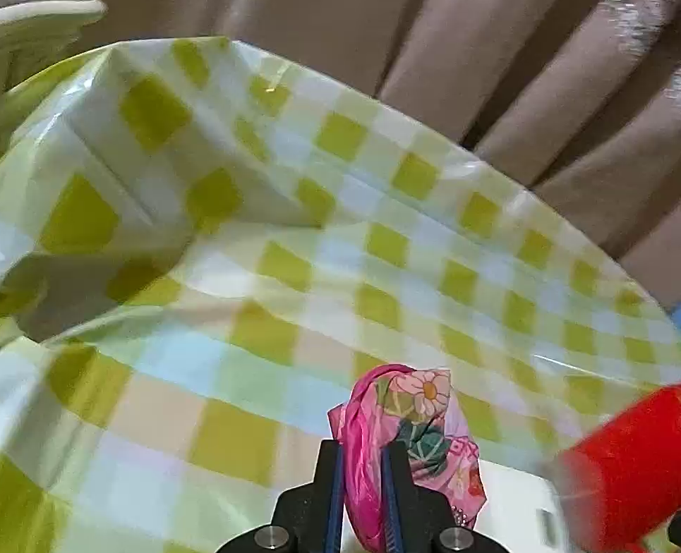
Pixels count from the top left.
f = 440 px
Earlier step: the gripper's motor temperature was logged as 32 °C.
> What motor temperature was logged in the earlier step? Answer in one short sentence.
The logged motor temperature was 32 °C.
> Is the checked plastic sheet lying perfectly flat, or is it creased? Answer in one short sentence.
The checked sheet is creased and raised in places.
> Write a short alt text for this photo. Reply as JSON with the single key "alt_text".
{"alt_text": "A black two-fingered gripper at a pink floral item, with a checked plastic sheet and brown curtain behind it."}
> Tell me which of the yellow-green checked plastic cloth seen at (254,302) and the spot at pixel (32,486) is more distant from the lens. Answer in JSON.
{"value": "yellow-green checked plastic cloth seen at (254,302)"}
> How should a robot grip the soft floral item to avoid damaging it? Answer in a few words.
Gently, with a light pinch.
> Compare the depth of the spot at pixel (284,124) and the spot at pixel (73,265). Which is farther? Answer in JSON.
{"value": "spot at pixel (284,124)"}
> Between the pink floral pouch seen at (409,436) and the spot at pixel (406,271), what's closest to the camera? Answer in JSON.
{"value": "pink floral pouch seen at (409,436)"}
> Please determine how far apart the pink floral pouch seen at (409,436) and the yellow-green checked plastic cloth seen at (254,302) are. Answer in inches. Round it. Answer in JSON.
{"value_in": 11}
